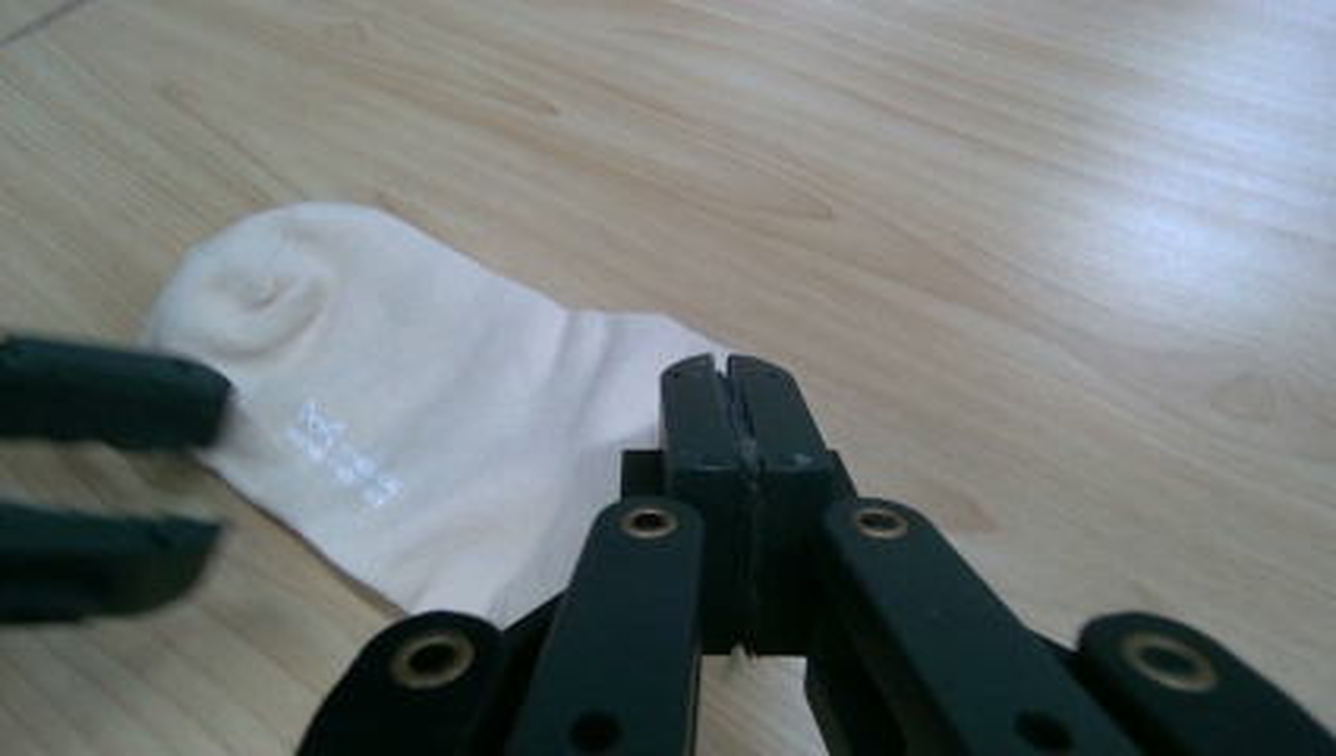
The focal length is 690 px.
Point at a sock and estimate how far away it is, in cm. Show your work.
Pixel: (449, 401)
Edges: (299, 530), (481, 269)
Span in the image = sqrt((481 - 299)^2 + (530 - 269)^2) = 318 px
True span ≈ 7.7 cm
Depth = focal length * true span / span in the image = 690 * 7.7 / 318 = 16.7 cm
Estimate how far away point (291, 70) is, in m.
0.25
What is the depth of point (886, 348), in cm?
16.7
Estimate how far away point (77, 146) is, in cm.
23.8
